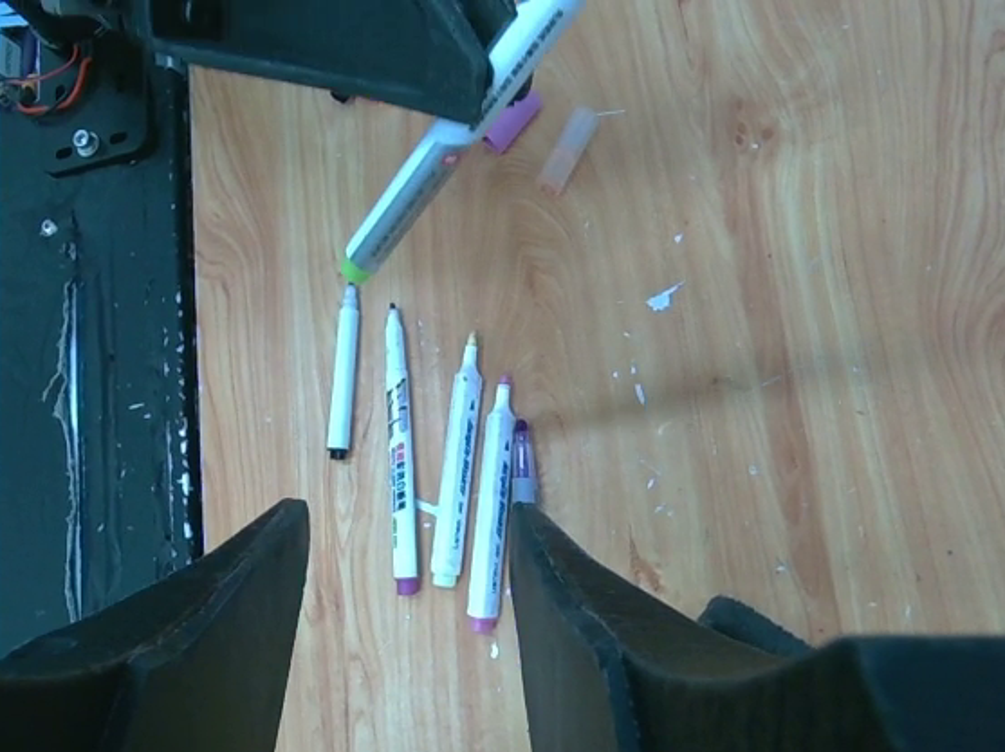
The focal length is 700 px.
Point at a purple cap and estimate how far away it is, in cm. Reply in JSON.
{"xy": [500, 145], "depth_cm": 32.6}
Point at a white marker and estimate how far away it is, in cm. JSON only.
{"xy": [448, 554], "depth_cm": 30.0}
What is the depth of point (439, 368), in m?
0.32
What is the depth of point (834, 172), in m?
0.29
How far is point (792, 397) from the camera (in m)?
0.28
